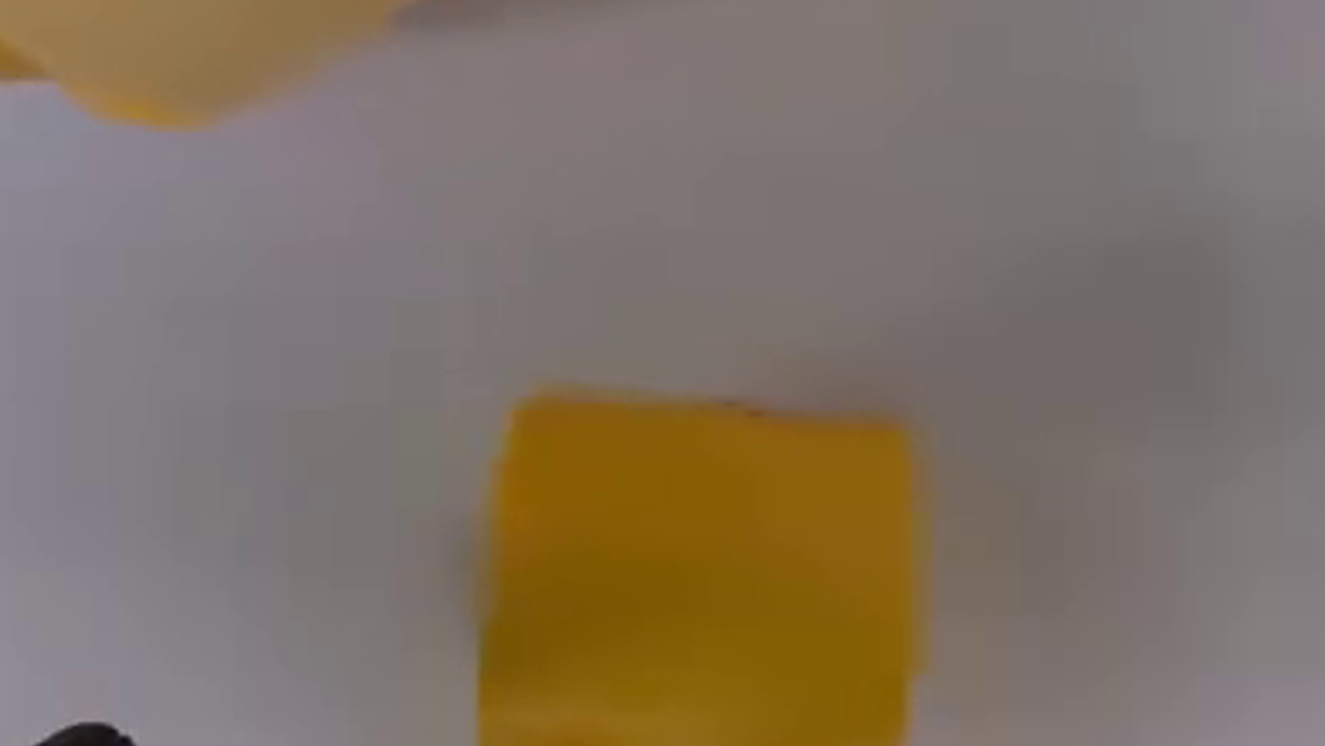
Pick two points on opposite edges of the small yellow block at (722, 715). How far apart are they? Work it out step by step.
Physical size: about 2.9 cm
Edge pixels: (480, 705), (906, 724)
Size in the image = sqrt((906 - 480)^2 + (724 - 705)^2) = 426 px
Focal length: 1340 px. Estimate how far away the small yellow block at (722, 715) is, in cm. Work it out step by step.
Distance from the camera = focal length * physical size / size in the image = 1340 * 2.9 / 426 = 9.1 cm
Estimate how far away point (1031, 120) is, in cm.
9.4
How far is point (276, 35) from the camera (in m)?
0.062
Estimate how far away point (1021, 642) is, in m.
0.117
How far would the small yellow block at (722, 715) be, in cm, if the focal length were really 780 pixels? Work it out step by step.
Distance from the camera = focal length * physical size / size in the image = 780 * 2.9 / 426 = 5.3 cm
